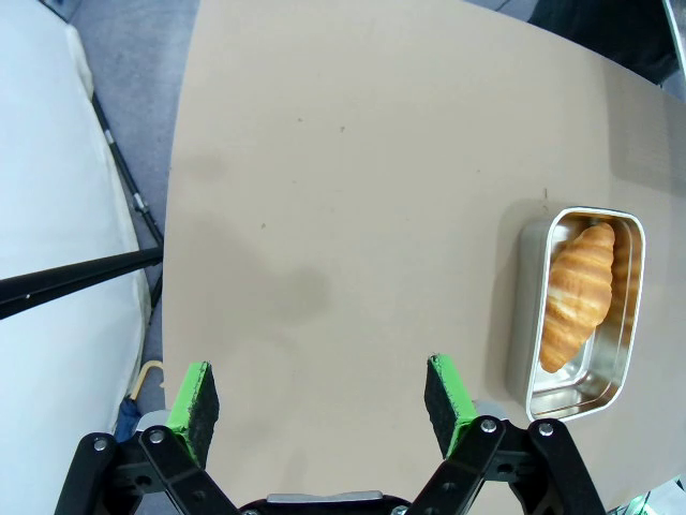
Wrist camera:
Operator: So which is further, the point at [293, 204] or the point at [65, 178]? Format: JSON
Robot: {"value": "point at [65, 178]"}
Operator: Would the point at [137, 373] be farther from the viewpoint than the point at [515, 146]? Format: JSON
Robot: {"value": true}
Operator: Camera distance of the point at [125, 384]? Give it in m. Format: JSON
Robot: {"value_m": 1.025}
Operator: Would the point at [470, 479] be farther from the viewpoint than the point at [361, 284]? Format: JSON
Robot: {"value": false}
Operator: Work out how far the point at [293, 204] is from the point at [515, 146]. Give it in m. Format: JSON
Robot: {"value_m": 0.199}
